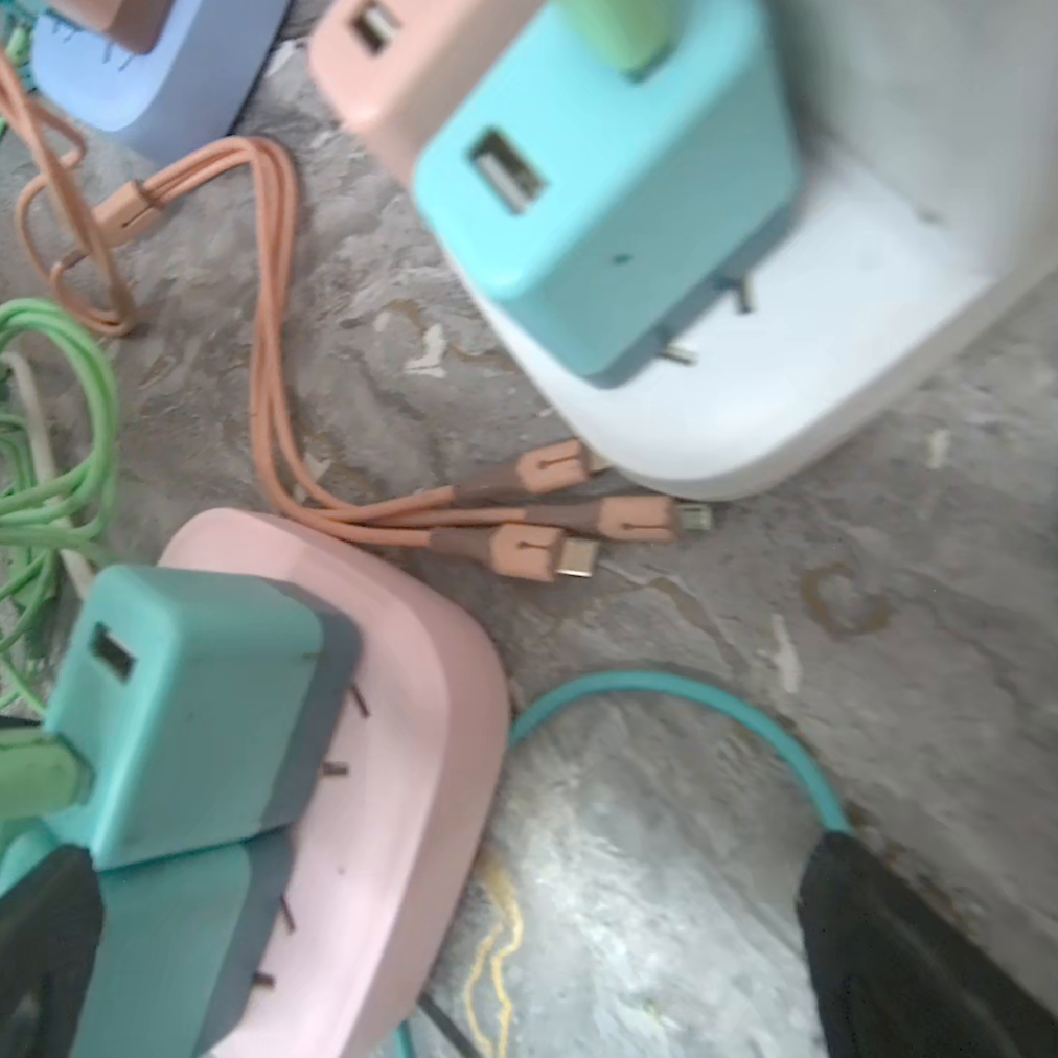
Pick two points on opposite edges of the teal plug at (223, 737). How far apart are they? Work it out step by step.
True span ≈ 5.0 cm
Edges: (57, 679), (319, 771)
Apparent span = √((319 − 57)² + (771 − 679)²) = 278 px
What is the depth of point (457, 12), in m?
0.088
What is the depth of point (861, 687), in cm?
12.1
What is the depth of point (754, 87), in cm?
7.5
